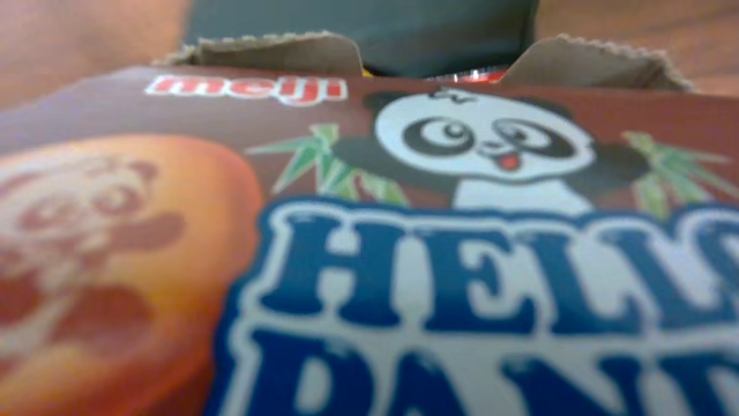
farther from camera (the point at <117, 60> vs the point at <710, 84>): the point at <117, 60>
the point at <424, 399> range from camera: 4.1 cm
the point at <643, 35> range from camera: 21.1 cm
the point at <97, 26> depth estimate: 34.1 cm
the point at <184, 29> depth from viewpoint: 31.0 cm
